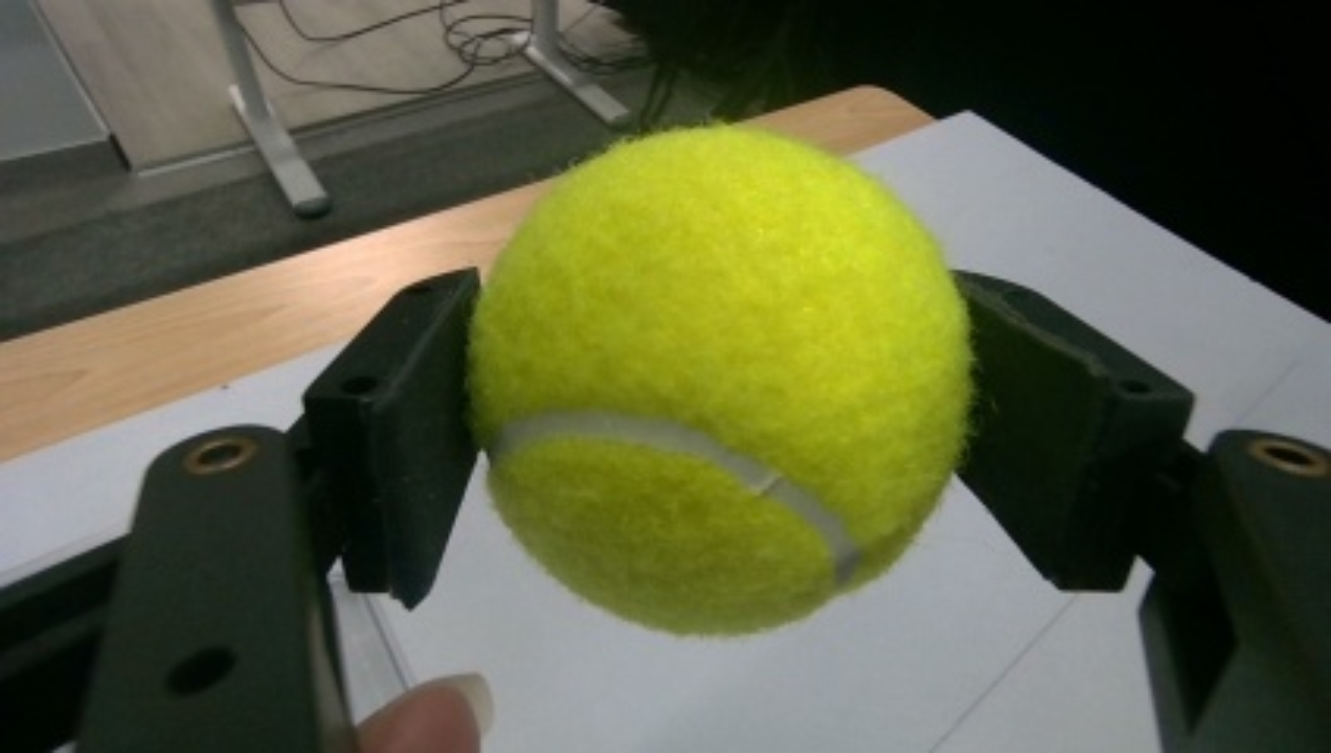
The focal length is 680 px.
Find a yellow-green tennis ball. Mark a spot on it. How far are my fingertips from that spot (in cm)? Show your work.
Where the fingertips would meet: pixel (695, 347), depth ≈ 10.8 cm
Yellow-green tennis ball: pixel (723, 337), depth ≈ 6.0 cm
Ahead = object depth - fingertip depth = 6.0 - 10.8 = -4.8 cm
Right of the fingertips ≈ 0.0 cm
Down from the fingertips ≈ 0.1 cm
Total distance = √(ahead² + right² + down²) = √((-4.8)² + 0.0² + 0.1²) = 4.8 cm
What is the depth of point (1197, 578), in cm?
6.9
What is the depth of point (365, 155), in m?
1.626
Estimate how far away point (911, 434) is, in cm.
6.7
